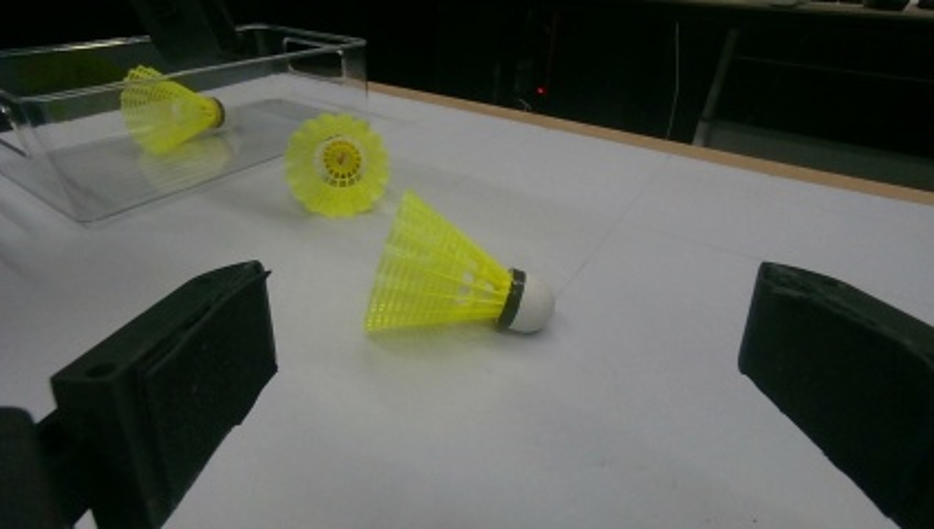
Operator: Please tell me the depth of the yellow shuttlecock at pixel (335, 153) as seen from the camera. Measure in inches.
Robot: 12.0 in.
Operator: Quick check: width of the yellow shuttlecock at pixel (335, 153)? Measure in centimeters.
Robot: 6.3 cm.
